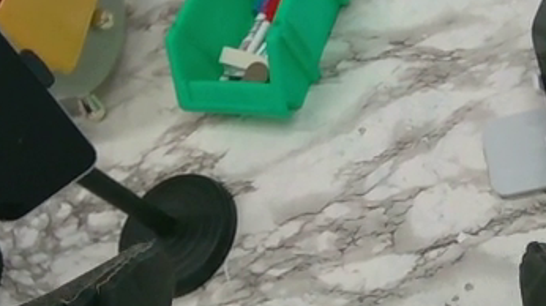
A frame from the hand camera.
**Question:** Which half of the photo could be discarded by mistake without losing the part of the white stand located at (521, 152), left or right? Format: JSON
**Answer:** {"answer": "left"}

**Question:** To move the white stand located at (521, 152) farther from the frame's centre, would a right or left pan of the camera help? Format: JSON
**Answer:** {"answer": "left"}

